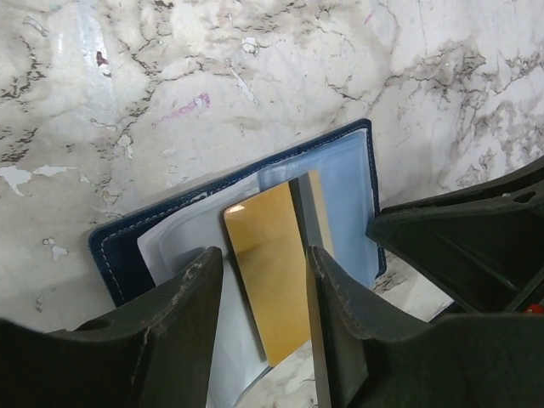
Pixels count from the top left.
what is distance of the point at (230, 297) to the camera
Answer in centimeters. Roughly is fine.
Roughly 17 centimeters from the viewpoint.
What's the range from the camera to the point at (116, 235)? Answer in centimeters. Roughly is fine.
About 14 centimeters.
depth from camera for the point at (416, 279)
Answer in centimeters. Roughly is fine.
About 28 centimeters.
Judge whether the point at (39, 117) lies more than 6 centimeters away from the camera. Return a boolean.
True
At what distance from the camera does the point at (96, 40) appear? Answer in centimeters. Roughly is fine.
Close to 12 centimeters.
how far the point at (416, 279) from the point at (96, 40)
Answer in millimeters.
Looks like 256 millimeters.
